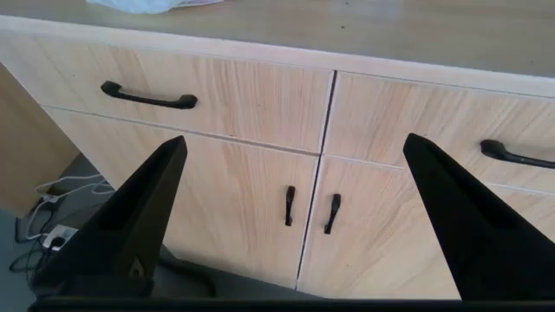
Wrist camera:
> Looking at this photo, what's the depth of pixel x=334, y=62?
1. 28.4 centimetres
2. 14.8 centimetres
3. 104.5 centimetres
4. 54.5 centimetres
1.
